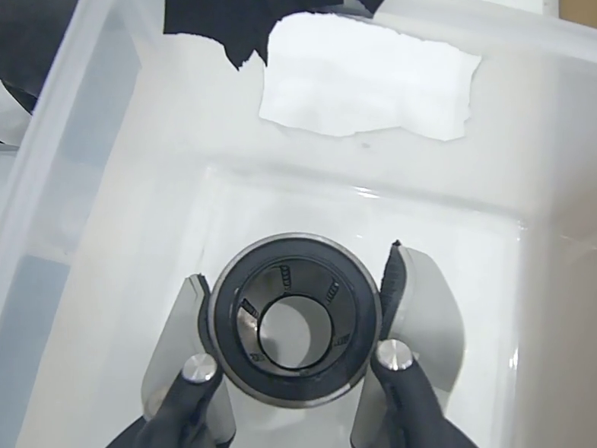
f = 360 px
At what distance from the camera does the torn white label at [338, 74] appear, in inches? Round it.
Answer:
roughly 5 inches
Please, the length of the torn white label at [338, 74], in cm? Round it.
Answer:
roughly 7 centimeters
